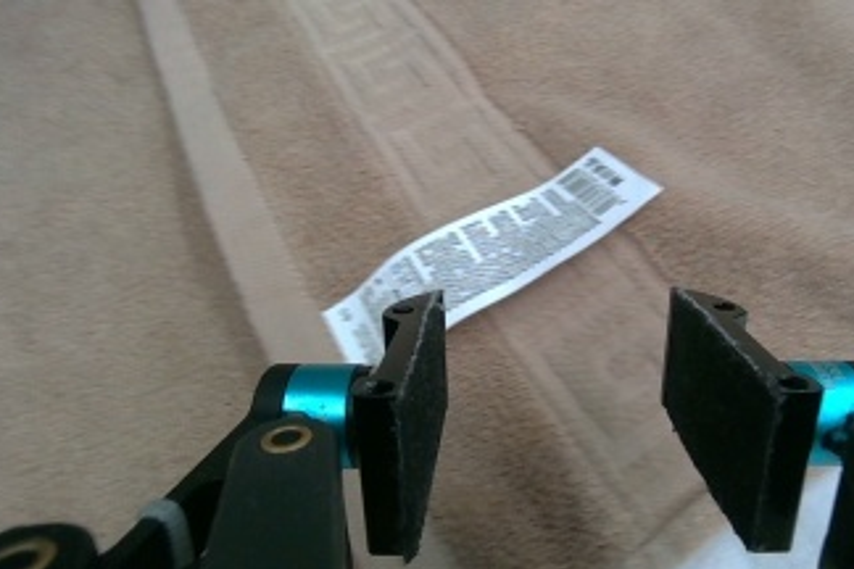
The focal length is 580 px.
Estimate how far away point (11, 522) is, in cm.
14.1
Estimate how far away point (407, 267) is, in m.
0.169
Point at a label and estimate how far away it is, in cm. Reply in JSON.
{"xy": [491, 248], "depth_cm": 17.0}
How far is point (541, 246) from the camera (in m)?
0.170
